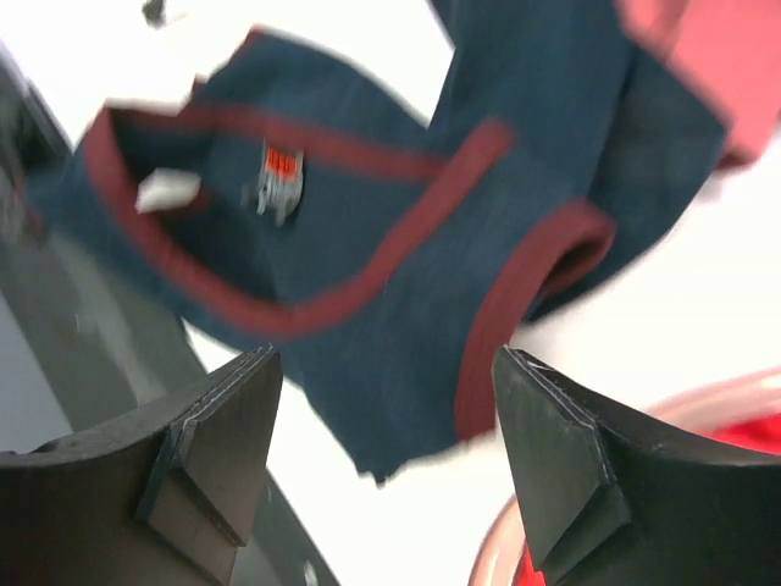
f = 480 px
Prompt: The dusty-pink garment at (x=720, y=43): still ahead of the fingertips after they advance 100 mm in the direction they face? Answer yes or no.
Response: yes

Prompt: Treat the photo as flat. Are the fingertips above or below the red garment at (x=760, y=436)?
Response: above

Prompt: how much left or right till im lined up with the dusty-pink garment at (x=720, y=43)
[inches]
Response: right: 6.2

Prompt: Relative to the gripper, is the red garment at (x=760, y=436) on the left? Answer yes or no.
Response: no

